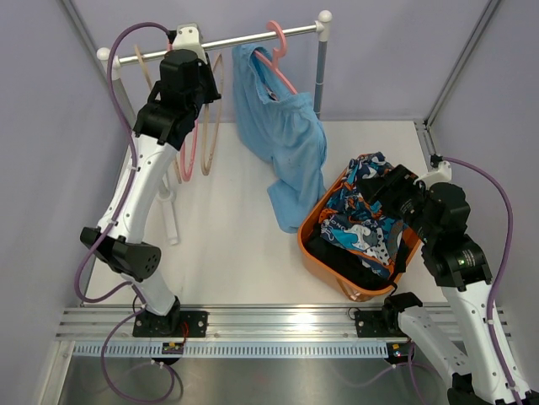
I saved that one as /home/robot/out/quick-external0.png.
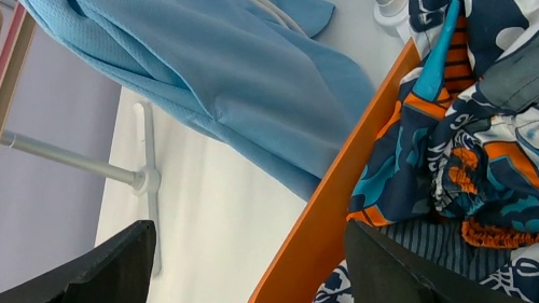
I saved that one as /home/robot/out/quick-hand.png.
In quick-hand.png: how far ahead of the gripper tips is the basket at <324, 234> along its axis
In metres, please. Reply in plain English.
0.100 m.
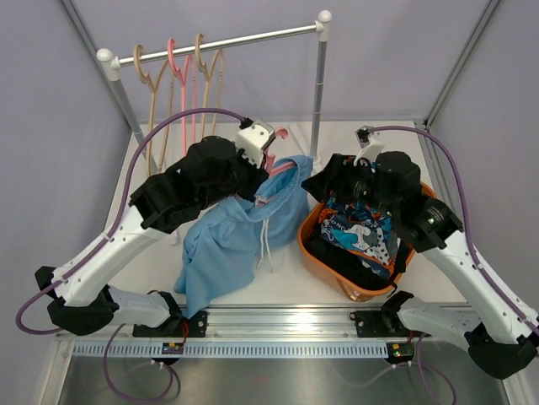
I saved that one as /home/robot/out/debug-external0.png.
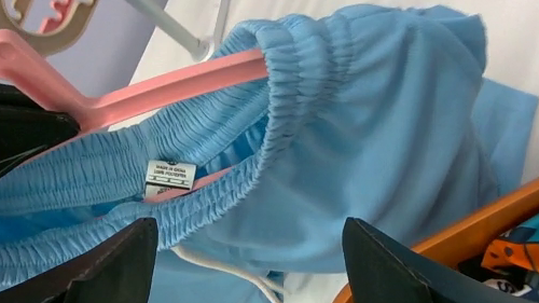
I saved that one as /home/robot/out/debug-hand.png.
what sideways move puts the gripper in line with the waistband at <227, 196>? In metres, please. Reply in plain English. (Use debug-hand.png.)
Just about 0.012 m to the left.
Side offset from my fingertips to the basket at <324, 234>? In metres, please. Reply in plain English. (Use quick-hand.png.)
Roughly 0.060 m to the right.
